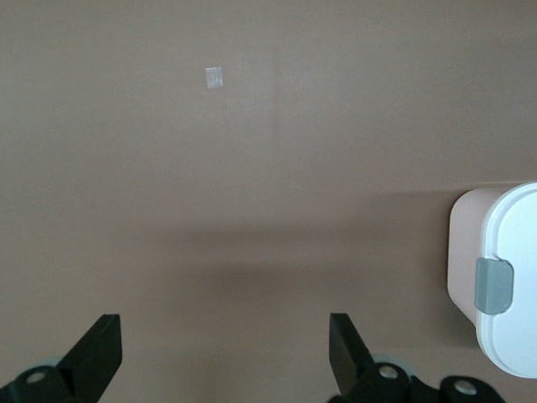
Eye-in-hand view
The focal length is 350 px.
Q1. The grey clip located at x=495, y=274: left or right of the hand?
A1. Going by the photo, right.

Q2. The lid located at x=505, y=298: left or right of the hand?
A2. Going by the photo, right.

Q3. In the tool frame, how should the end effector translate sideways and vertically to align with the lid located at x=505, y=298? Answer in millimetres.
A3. The sideways and vertical offset from the gripper's axis to the lid located at x=505, y=298 is 309 millimetres right and 87 millimetres down.

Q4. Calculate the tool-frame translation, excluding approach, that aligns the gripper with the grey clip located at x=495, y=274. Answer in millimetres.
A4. It's 296 millimetres right and 59 millimetres down in the gripper's frame.

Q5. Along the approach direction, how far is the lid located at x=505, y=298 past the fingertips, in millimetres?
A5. Something like 237 millimetres.

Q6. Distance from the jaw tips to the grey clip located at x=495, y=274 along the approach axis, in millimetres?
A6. Approximately 237 millimetres.

